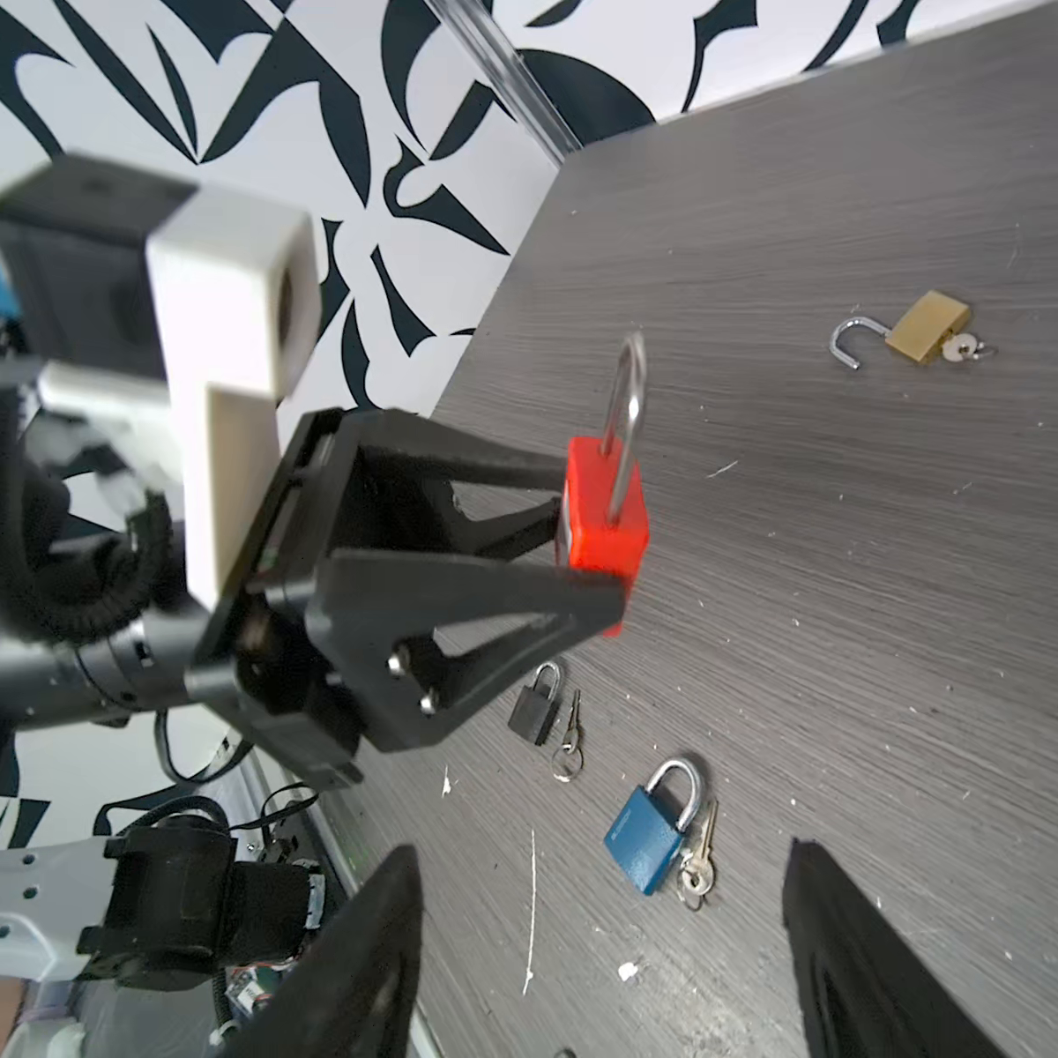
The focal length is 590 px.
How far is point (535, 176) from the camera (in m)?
0.788
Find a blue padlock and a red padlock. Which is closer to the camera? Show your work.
Blue padlock: at (642, 839), depth: about 31.1 cm
Red padlock: at (601, 534), depth: about 15.7 cm
Comparison: 15.7 < 31.1
Closer: red padlock
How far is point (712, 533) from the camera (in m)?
0.377
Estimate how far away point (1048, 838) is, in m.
0.223
